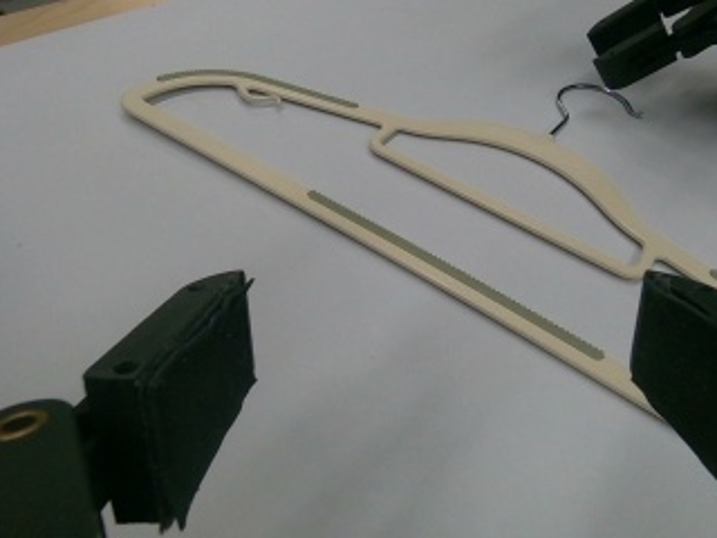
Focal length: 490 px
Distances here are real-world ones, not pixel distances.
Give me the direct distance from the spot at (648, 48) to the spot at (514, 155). 0.100 metres.
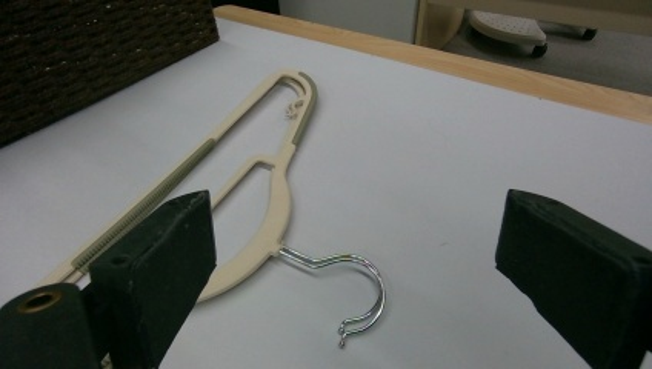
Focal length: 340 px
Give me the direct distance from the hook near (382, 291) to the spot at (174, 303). 0.157 metres.
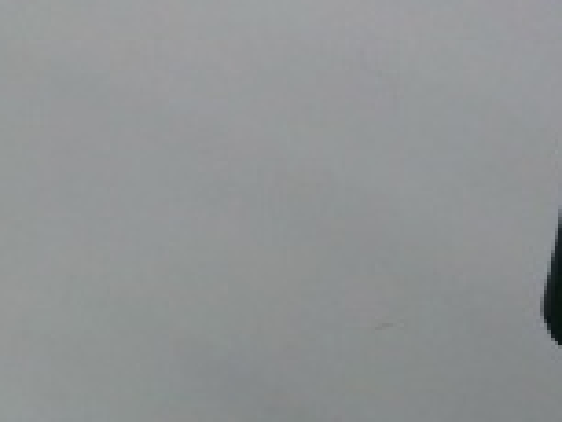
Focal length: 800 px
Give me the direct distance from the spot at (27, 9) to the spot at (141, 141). 0.115 metres.
